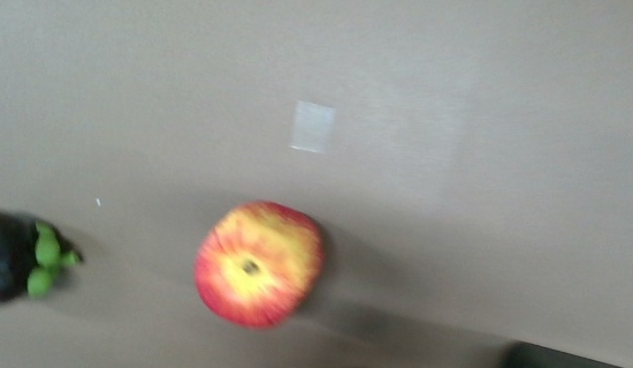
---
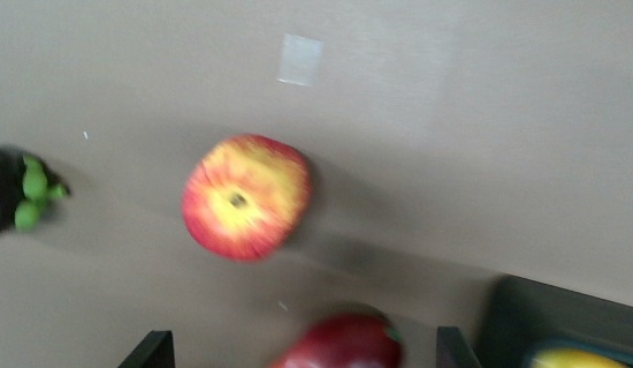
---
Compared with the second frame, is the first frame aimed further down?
No
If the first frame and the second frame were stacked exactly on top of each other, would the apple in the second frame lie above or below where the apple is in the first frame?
Above
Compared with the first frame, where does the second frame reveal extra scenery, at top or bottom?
Bottom
